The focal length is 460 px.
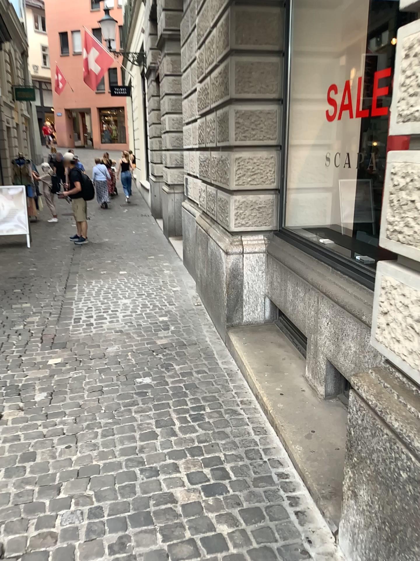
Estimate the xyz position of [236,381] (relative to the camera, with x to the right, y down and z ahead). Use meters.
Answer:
(0.18, 0.70, 3.06)

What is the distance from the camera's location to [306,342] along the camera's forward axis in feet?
9.67

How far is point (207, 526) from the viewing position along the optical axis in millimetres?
1809

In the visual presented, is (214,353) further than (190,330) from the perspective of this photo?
No

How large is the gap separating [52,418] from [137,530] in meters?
1.06

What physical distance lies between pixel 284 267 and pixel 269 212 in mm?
523

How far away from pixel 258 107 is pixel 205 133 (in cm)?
75

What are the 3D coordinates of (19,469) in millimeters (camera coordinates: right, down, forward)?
(-884, 907, 2170)

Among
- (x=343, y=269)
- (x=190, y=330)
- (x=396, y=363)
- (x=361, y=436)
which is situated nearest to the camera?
(x=396, y=363)

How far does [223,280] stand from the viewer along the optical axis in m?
3.78

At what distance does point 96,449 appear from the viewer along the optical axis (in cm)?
233

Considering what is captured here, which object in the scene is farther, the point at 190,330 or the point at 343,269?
the point at 190,330

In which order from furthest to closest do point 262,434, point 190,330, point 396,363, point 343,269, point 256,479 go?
point 190,330 > point 343,269 > point 262,434 > point 256,479 > point 396,363

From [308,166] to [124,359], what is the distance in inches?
80.1

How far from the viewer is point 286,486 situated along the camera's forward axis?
2020 millimetres

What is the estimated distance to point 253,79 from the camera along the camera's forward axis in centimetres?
330

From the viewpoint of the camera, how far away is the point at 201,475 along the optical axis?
6.97 ft

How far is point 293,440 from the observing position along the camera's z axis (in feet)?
7.53

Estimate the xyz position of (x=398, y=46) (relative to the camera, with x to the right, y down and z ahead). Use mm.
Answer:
(503, -606, 1236)

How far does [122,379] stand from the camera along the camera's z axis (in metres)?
3.15

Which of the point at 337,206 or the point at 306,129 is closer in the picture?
the point at 306,129

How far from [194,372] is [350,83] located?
2.04 m

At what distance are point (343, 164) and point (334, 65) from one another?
0.73 metres
